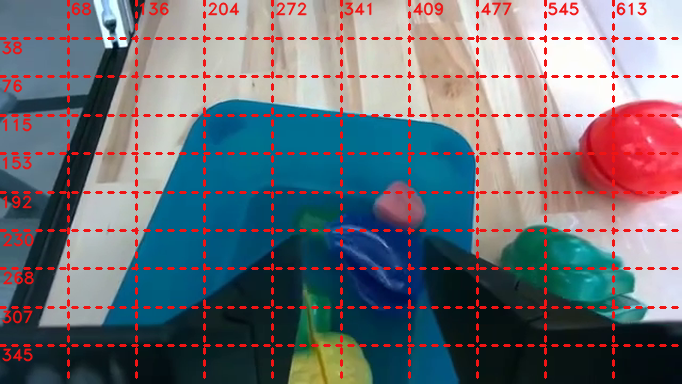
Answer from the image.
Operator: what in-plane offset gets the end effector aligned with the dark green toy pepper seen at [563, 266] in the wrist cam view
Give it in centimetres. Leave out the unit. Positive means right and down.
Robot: [8.6, 2.6]
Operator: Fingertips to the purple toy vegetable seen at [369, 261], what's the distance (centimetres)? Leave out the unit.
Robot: 6.1
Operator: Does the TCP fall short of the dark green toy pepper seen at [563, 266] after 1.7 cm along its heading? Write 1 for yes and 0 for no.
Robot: 1
